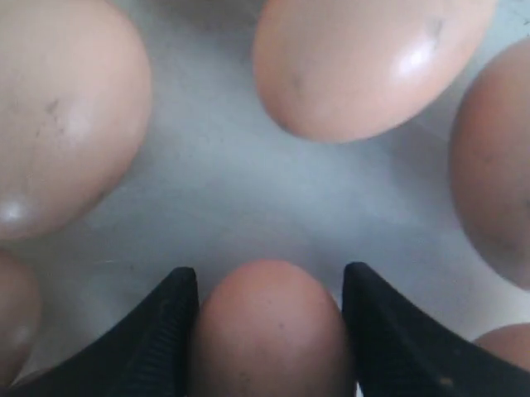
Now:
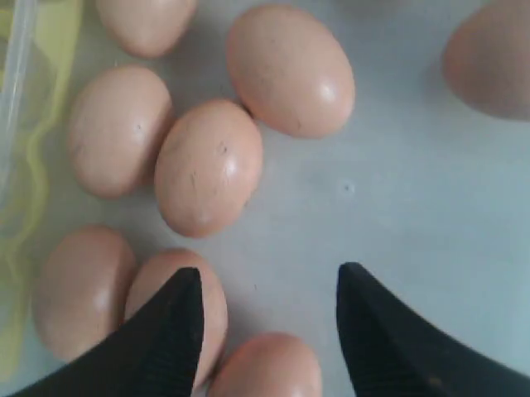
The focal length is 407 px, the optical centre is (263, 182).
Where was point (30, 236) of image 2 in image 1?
out of view
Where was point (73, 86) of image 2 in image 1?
out of view
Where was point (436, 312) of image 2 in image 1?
out of view
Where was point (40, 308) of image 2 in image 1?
out of view
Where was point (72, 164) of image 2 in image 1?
out of view
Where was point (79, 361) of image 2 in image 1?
on the gripper
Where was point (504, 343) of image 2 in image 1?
out of view
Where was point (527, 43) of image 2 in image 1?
out of view
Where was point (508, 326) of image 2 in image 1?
out of view
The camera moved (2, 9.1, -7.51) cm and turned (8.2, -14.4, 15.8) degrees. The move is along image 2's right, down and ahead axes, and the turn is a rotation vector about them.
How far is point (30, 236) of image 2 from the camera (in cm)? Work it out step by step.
In image 1: out of view, so can't triangulate
Depth by eye ≈ 18.3 cm
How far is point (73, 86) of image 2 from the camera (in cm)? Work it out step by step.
In image 1: out of view, so can't triangulate
Depth by eye ≈ 18.1 cm
